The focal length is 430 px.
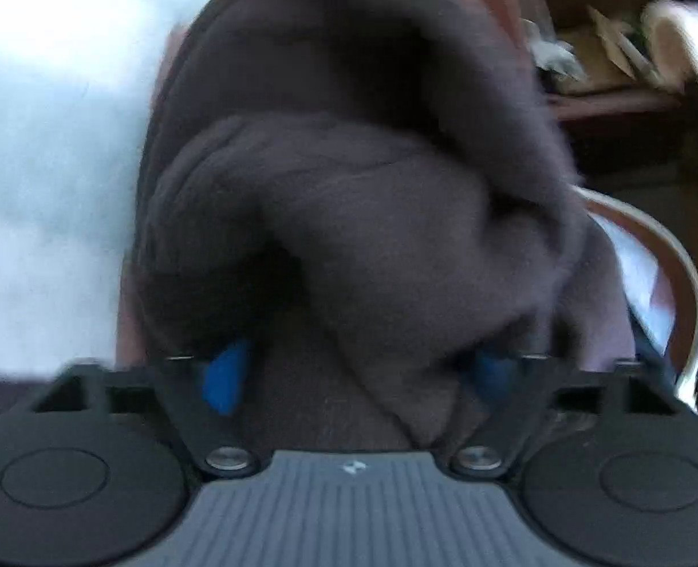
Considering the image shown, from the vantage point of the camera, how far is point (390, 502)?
55 mm

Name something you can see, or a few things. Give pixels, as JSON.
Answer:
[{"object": "dark grey-purple garment", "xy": [359, 201]}]

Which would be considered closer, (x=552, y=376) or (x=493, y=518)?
(x=493, y=518)

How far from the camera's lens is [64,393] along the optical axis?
80 millimetres

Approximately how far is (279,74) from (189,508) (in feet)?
0.383

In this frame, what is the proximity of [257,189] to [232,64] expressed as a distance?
47 millimetres

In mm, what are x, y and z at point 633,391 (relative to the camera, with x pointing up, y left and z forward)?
(-26, -65, 81)

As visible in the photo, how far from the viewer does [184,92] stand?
0.404 ft

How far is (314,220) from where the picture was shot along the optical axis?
10.3cm

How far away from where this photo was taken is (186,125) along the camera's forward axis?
126mm

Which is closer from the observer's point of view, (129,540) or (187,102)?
(129,540)

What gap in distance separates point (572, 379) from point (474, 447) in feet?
0.117

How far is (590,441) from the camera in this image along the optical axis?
6.3 centimetres

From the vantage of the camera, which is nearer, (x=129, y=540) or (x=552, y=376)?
(x=129, y=540)

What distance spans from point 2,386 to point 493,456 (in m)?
0.159

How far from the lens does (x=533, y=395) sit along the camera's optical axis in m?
0.083

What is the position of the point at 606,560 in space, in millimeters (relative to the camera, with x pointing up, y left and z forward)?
(-37, -33, 39)

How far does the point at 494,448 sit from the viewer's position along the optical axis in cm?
6.7
